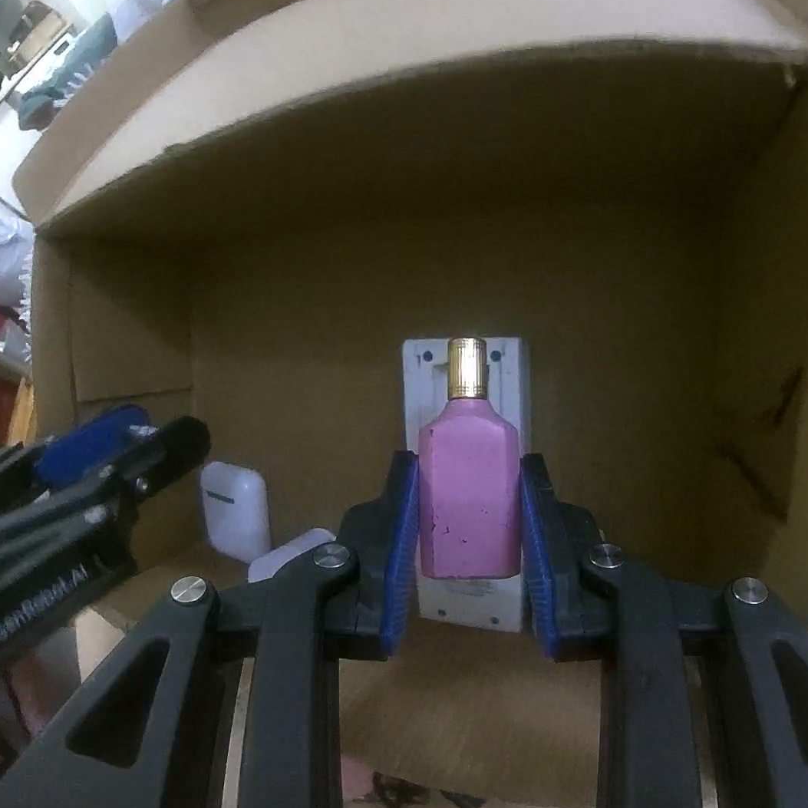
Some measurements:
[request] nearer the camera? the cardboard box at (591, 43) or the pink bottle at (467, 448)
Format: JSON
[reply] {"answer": "cardboard box"}
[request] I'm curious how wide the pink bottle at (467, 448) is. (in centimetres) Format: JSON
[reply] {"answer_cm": 2}
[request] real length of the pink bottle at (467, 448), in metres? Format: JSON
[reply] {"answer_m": 0.06}
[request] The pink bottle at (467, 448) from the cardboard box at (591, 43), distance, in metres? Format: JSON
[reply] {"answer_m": 0.09}
